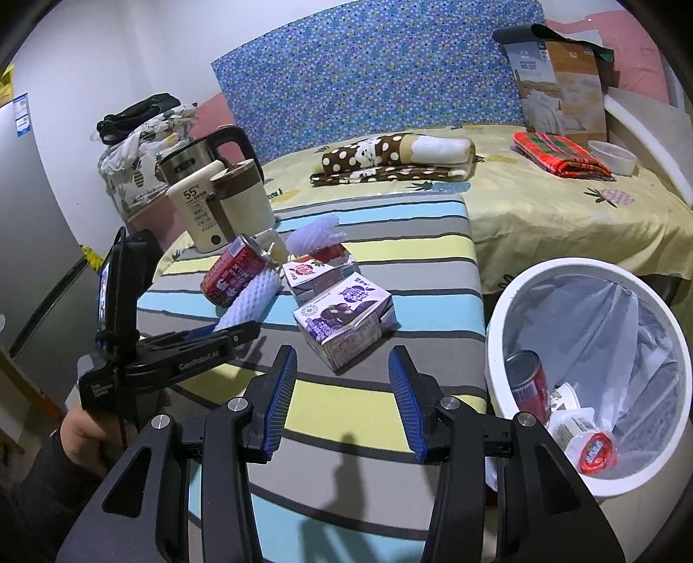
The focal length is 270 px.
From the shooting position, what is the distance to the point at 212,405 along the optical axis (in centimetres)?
21.1

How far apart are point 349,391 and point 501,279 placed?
483 millimetres

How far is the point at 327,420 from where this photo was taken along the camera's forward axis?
7.02 inches

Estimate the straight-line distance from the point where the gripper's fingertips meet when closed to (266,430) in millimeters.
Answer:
64

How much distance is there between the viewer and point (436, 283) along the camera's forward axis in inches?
10.04

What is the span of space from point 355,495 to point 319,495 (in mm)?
24

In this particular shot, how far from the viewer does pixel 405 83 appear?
3.388 ft

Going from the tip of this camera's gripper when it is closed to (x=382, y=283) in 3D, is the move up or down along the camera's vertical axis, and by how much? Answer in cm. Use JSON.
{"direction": "up", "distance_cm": 4.1}

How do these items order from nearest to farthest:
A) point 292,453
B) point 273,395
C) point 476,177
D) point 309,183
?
1. point 273,395
2. point 292,453
3. point 476,177
4. point 309,183

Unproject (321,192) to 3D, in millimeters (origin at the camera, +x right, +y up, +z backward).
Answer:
(-51, 291, -778)

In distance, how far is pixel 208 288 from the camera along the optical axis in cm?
29.5

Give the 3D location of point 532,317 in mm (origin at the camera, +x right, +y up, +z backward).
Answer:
(210, -32, -233)

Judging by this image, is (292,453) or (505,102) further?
(505,102)

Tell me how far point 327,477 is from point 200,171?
50.1 cm

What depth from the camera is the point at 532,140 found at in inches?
24.97

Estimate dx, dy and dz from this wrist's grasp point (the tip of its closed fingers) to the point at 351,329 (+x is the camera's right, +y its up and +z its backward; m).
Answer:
(0.008, 0.005, -0.068)

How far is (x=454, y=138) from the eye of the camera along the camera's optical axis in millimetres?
596

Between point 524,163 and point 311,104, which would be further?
point 311,104

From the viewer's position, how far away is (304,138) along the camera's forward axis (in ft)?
4.478

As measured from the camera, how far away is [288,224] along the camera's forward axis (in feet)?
1.553

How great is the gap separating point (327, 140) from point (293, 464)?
1.529 meters

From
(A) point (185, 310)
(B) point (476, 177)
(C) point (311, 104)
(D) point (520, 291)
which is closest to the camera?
(D) point (520, 291)

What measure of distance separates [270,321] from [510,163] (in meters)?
0.835

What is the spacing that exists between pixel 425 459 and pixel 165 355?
0.157 metres

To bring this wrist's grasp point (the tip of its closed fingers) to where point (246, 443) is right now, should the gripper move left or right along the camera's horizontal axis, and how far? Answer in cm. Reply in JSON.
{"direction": "left", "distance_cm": 2.8}

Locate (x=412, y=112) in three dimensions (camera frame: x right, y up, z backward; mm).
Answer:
(388, 909, -1134)

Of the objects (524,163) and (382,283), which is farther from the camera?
(524,163)
